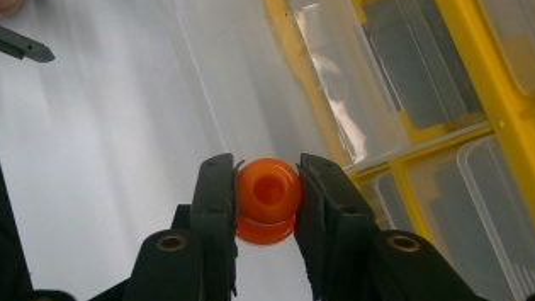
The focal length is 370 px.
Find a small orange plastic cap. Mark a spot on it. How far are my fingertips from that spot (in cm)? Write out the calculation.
Where the fingertips would meet: at (266, 198), depth ≈ 11.2 cm
Small orange plastic cap: at (269, 181), depth ≈ 10.2 cm
Forward = object depth - fingertip depth = 10.2 - 11.2 = -1.0 cm
Right of the fingertips ≈ 0.0 cm
Down from the fingertips ≈ -0.5 cm
Distance = sqrt(forward^2 + right^2 + down^2) = sqrt((-1.0)^2 + 0.0^2 + (-0.5)^2) = 1.1 cm
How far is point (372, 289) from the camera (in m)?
0.08
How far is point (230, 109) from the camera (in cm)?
35.5
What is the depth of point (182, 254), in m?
0.07
